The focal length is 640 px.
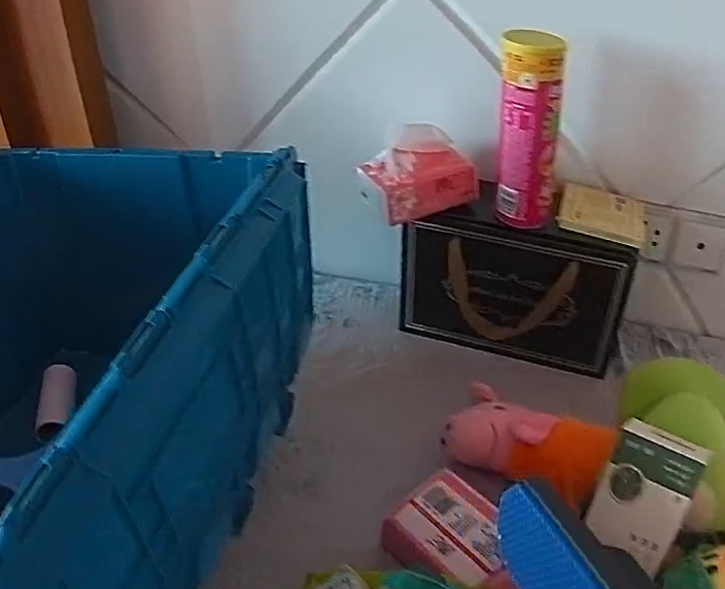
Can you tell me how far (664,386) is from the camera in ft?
1.83

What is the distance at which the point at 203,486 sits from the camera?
1.358 ft

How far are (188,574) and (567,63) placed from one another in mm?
656

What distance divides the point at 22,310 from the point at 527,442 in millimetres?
617

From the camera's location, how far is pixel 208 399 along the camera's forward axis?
0.41m

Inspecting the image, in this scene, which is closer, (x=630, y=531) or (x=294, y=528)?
(x=630, y=531)

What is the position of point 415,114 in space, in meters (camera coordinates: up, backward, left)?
(0.225, -0.780, -0.072)

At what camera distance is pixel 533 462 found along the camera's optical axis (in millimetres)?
577

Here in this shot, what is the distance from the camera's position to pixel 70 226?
0.68m

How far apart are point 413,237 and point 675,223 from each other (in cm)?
35.2

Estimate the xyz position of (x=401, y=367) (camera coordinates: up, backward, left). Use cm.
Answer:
(-9.0, -78.6, -4.9)

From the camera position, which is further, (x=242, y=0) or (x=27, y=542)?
(x=242, y=0)

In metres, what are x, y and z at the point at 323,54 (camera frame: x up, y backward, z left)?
(0.303, -0.761, 0.040)

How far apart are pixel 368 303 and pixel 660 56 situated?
0.51 meters

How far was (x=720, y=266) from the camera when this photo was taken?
761mm

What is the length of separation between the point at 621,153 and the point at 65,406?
743mm

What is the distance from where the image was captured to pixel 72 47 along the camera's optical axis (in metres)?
0.72

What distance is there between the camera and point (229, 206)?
62.6cm

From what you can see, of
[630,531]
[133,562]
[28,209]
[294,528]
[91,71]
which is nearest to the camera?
[133,562]

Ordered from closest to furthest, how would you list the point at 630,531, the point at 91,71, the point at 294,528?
the point at 630,531, the point at 294,528, the point at 91,71

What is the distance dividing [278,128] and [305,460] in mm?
446

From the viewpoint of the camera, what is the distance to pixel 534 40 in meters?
0.58

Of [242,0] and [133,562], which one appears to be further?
[242,0]
